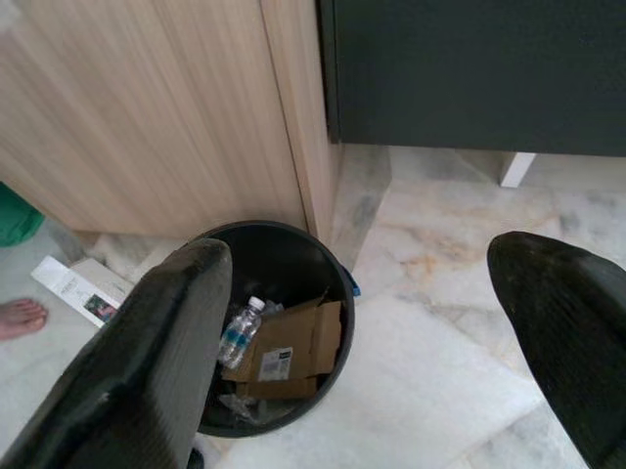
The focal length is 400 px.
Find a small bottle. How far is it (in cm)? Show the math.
Position in the image: (238, 336)
Opposite edges: (222, 363), (257, 299)
Apparent size = √((257 - 222)² + (363 - 299)²) = 73 px
Actual size ≈ 12.8 cm
Distance from the camera = focal length · actual size / apparent size = 400 · 12.8 / 73 = 70.1 cm
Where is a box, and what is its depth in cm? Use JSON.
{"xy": [294, 346], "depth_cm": 61.4}
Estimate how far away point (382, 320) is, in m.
0.760
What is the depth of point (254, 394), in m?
0.657
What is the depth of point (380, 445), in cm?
65.5
